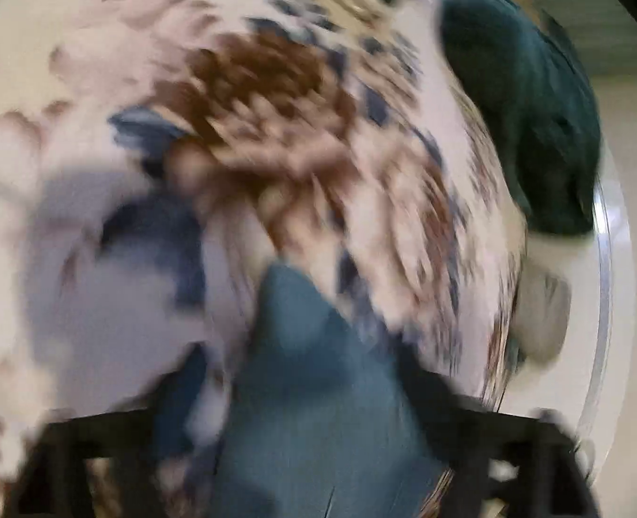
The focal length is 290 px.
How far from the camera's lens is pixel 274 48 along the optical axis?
0.156 meters

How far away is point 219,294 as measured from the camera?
0.133 meters

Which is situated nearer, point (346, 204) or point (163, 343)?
point (163, 343)

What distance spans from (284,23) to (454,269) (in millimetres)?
318

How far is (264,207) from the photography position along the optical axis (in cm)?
15.2

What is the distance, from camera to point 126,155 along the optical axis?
0.101 metres

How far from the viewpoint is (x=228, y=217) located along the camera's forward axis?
137 millimetres

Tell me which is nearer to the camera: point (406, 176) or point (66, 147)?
point (66, 147)

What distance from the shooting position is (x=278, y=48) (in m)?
0.158

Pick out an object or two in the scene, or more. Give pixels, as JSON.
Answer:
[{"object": "blue denim pants", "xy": [311, 418]}]

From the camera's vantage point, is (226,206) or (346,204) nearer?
(226,206)

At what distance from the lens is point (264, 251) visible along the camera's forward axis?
5.96 inches

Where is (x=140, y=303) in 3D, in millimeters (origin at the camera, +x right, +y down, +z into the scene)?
(-77, 19, 106)

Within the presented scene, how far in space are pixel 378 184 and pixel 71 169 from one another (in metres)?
0.210

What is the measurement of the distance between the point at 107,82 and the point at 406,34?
36.4 cm

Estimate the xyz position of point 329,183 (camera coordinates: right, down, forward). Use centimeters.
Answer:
(0.8, -5.1, 18.7)

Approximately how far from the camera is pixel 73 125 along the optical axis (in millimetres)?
82

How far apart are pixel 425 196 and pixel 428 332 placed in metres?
0.142
